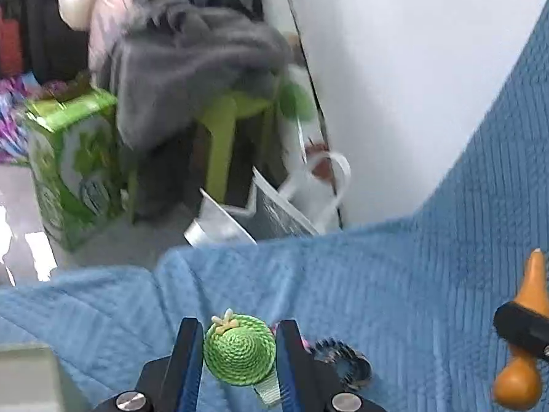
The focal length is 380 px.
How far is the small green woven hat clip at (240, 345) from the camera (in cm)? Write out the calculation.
Physical size ≈ 2.5 cm
Edge pixels: (229, 384), (250, 315)
Size in pixels = √((250 − 229)² + (384 − 315)²) = 72 px
Distance = focal length × physical size ÷ size in pixels = 380 × 2.5 ÷ 72 = 13.2 cm
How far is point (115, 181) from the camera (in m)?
0.912
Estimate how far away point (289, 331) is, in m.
0.114
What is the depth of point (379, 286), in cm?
43.8
